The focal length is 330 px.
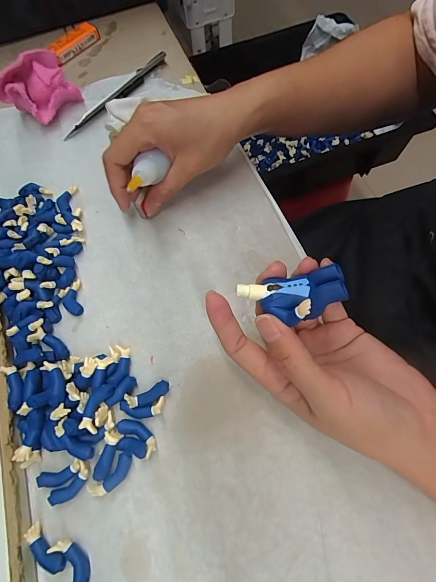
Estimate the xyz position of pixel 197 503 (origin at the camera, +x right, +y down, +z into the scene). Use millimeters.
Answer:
(-12, 127, 201)

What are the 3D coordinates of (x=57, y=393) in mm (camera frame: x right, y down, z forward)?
(-100, 64, 207)

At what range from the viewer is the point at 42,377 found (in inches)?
8.76

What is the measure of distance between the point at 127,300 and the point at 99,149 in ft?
0.527

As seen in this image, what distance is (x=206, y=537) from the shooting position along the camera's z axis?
0.638ft

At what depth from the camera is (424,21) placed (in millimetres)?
263

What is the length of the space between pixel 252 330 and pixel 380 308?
0.387ft

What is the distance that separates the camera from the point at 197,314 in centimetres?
24.6

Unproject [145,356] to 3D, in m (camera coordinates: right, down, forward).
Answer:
(-0.052, 0.046, 0.236)

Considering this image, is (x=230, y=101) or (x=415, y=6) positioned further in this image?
(x=415, y=6)

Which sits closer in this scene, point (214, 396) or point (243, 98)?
point (214, 396)

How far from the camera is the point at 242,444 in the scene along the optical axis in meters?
0.211

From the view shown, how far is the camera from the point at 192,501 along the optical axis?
20.1 centimetres

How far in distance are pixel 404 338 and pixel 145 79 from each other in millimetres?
344

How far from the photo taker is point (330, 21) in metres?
0.590

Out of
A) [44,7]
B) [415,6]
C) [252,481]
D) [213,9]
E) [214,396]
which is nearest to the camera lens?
[252,481]

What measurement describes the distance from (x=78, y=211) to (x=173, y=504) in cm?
22.9

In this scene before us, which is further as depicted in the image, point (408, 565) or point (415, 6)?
point (415, 6)

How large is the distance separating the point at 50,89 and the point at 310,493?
0.397m

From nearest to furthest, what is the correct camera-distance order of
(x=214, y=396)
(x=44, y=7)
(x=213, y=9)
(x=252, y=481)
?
(x=252, y=481) < (x=214, y=396) < (x=44, y=7) < (x=213, y=9)

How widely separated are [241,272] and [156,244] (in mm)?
73

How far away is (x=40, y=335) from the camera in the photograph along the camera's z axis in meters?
0.235

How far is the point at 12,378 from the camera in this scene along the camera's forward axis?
0.705 feet
